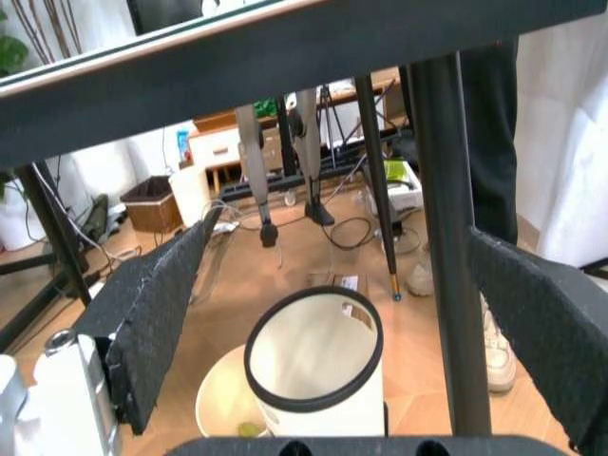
- In this picture, how far from the camera is pixel <491, 175>? (Unit: centimeters) Number only.
= 82.4
- between pixel <326, 269> and pixel <467, 402> which is further from camera
= pixel <326, 269>
- How far from the camera would you say pixel <106, 243> is? (Unit: centimeters) Number only.
= 225.4
- the camera and pixel <243, 399> less than 200cm apart? Write 1 for yes and 0 for no.
= 1
- How much farther off is pixel <27, 240> than pixel <430, 127>? (Unit: centimeters) Number only.
= 227.1
- Pixel <27, 240> from pixel <430, 127>, distance? (Unit: centimeters) Number only.
= 328.0
